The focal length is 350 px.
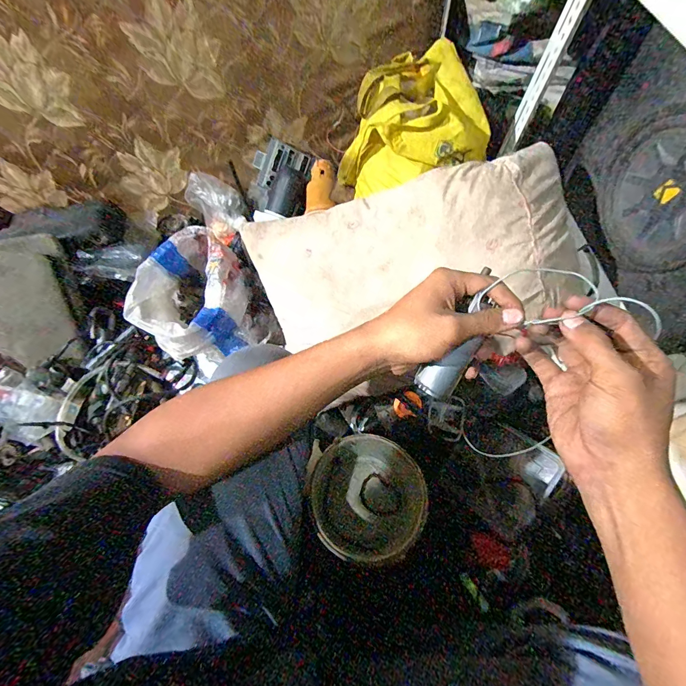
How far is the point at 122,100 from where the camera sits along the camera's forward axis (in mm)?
711

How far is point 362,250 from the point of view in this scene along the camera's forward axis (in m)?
0.599

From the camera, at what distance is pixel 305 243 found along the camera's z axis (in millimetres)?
624

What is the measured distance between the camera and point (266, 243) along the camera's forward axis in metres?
0.657

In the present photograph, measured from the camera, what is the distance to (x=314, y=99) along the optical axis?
2.487 feet

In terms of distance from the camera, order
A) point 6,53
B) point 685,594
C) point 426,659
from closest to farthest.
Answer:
1. point 685,594
2. point 426,659
3. point 6,53

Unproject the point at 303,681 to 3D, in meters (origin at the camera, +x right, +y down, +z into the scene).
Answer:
(-0.055, 0.465, 0.483)

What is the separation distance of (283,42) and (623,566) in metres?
0.903

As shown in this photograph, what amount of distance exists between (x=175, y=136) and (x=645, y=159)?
93.1 centimetres

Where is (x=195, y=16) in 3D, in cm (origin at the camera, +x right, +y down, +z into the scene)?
(-26.4, -58.4, 62.8)

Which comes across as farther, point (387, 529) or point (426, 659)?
point (387, 529)

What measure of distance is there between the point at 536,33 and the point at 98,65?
845mm

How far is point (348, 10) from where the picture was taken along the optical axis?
64.5cm

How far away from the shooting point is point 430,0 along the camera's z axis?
25.65 inches

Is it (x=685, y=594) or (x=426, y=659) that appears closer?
(x=685, y=594)

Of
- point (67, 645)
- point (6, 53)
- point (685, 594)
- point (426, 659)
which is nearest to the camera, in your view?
point (685, 594)

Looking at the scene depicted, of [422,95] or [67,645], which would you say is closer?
[67,645]

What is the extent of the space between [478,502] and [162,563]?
0.518 m

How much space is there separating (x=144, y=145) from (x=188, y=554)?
0.824 m

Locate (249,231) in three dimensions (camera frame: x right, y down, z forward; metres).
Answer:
(-0.174, -0.208, 0.657)

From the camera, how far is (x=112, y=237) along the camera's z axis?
2.477 feet

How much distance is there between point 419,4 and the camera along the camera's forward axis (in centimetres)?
64.9

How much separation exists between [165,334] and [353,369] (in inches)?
18.57
